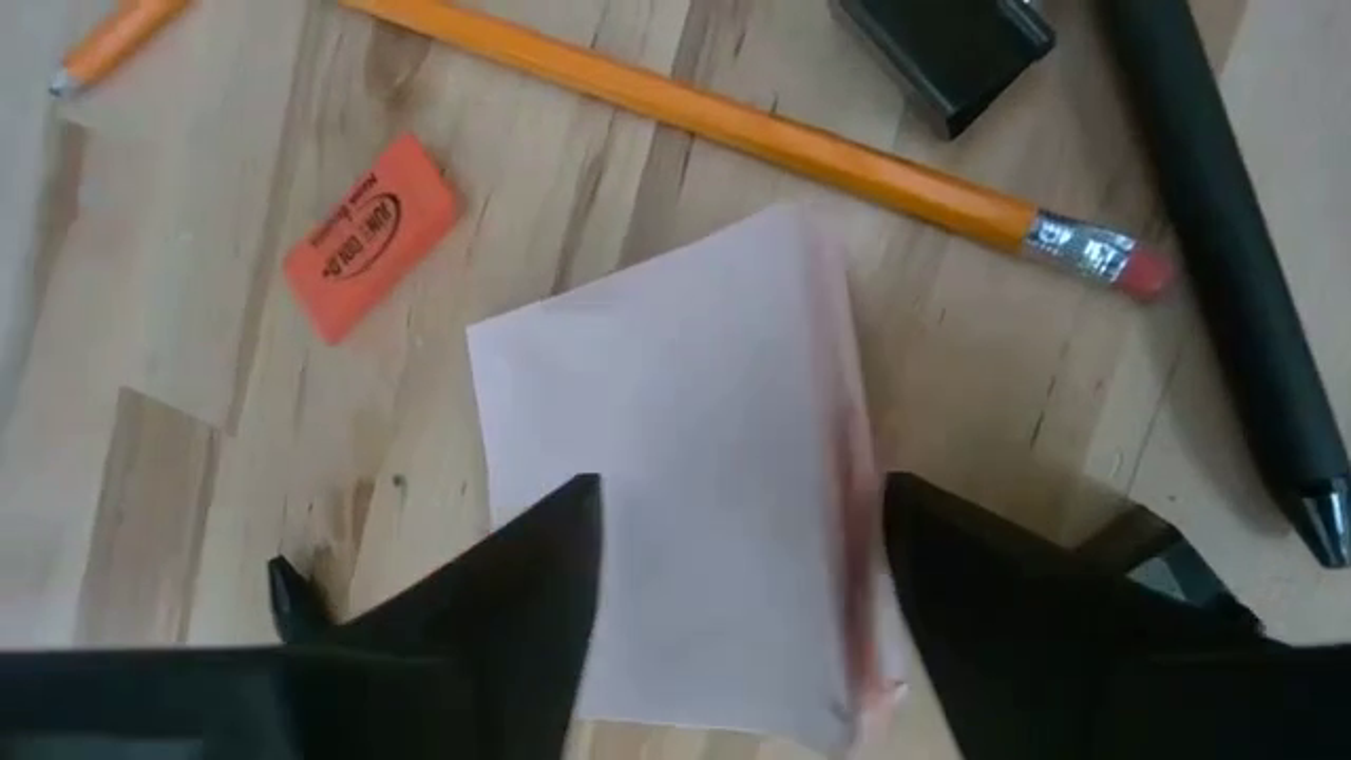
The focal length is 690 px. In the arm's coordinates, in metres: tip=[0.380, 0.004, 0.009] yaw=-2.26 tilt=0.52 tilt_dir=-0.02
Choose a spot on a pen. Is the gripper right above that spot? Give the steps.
Pen: pixel (1282, 408)
Going straight down, the gripper lands at: (760, 495)
Offset right in the image ≈ 0.073 m
Offset up in the image ≈ 0.015 m
Image right, in the arm's axes = (cos(yaw), sin(yaw)) = (cos(-2.26), sin(-2.26)) = (-0.636, -0.772)
Image up, in the arm's axes = (-sin(yaw), cos(yaw)) = (0.772, -0.636)
Move = offset right * image right + offset up * image up = 0.073 * (-0.636, -0.772) + 0.015 * (0.772, -0.636) = (-0.035, -0.066) m
New position = tip + move = (0.380, 0.004) + (-0.035, -0.066) = (0.345, -0.062) m
Distance to move = sqrt((-0.035)^2 + (-0.066)^2) = 0.075 m
Lined up (within 0.02 m)? 0.075 >= 0.02, so no
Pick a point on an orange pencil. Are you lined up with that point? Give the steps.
Orange pencil: pixel (902, 186)
Going straight down, the gripper lands at: (760, 495)
Offset right in the image ≈ 0.023 m
Offset up in the image ≈ 0.051 m
Image right, in the arm's axes = (cos(yaw), sin(yaw)) = (cos(-2.26), sin(-2.26)) = (-0.636, -0.772)
Image up, in the arm's axes = (-sin(yaw), cos(yaw)) = (0.772, -0.636)
Move = offset right * image right + offset up * image up = 0.023 * (-0.636, -0.772) + 0.051 * (0.772, -0.636) = (0.025, -0.050) m
New position = tip + move = (0.380, 0.004) + (0.025, -0.050) = (0.405, -0.046) m
Distance to move = sqrt(0.025^2 + (-0.050)^2) = 0.056 m
Lined up (within 0.02 m)? 0.056 >= 0.02, so no
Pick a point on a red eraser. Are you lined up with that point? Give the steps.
Red eraser: pixel (349, 262)
Going straight down, the gripper lands at: (760, 495)
Offset right in the image ≈ -0.092 m
Offset up in the image ≈ 0.045 m
Image right, in the arm's axes = (cos(yaw), sin(yaw)) = (cos(-2.26), sin(-2.26)) = (-0.636, -0.772)
Image up, in the arm's axes = (-sin(yaw), cos(yaw)) = (0.772, -0.636)
Move = offset right * image right + offset up * image up = -0.092 * (-0.636, -0.772) + 0.045 * (0.772, -0.636) = (0.093, 0.042) m
New position = tip + move = (0.380, 0.004) + (0.093, 0.042) = (0.473, 0.046) m
Distance to move = sqrt(0.093^2 + 0.042^2) = 0.102 m
Lined up (within 0.02 m)? 0.102 >= 0.02, so no
